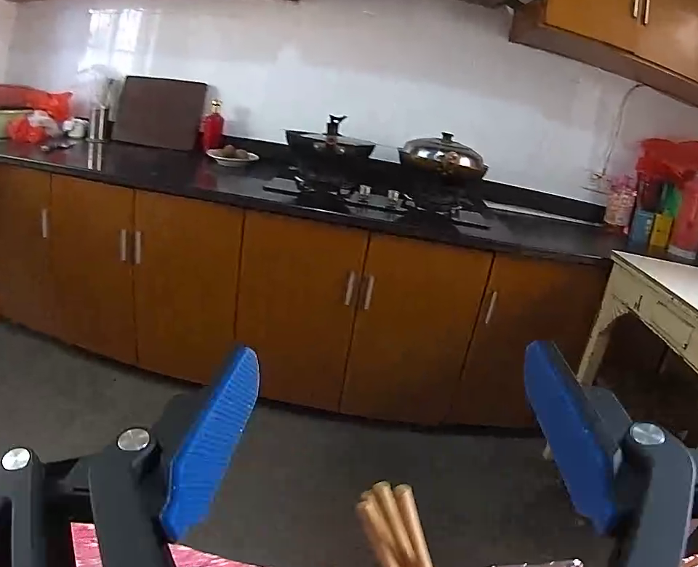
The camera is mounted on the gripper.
(1) Tell me the distance from the viewpoint to the point at (241, 137). [metres]
Solution: Maybe 1.7 m.
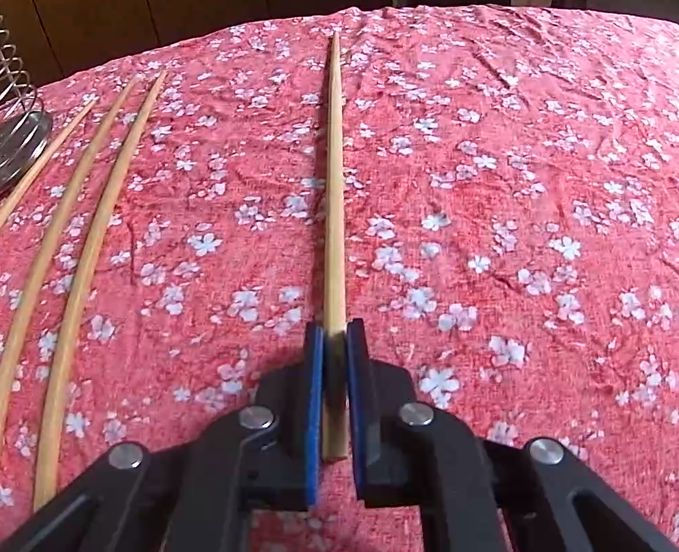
(2) Tell me the distance from the viewpoint to the point at (301, 547). [metres]
Solution: Maybe 0.1 m.
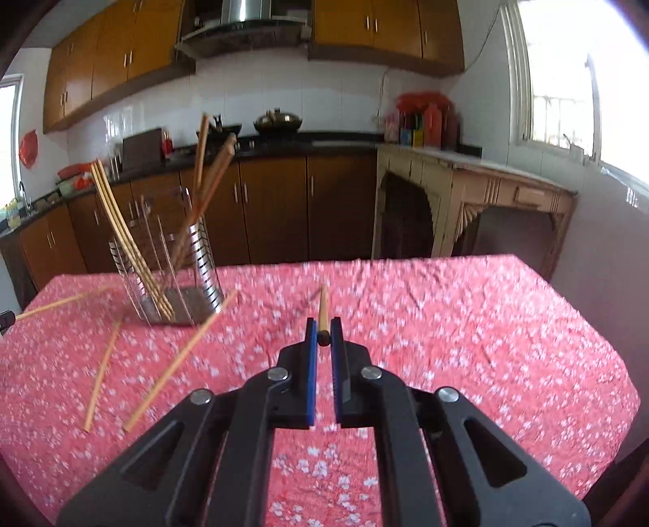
(3) Tell me the distance from the viewpoint to the point at (132, 350). [metres]
Solution: Maybe 0.2 m.
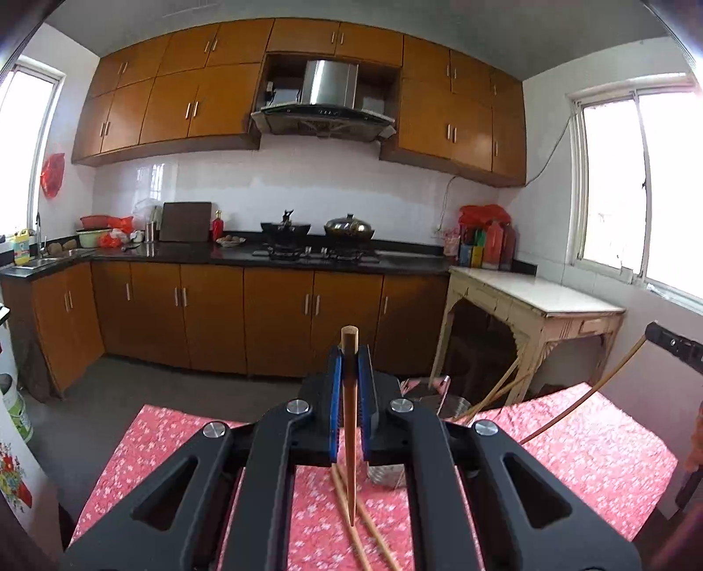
(4) Tell me the distance from the viewpoint to the point at (224, 159). [metres]
Solution: Maybe 1.6 m.
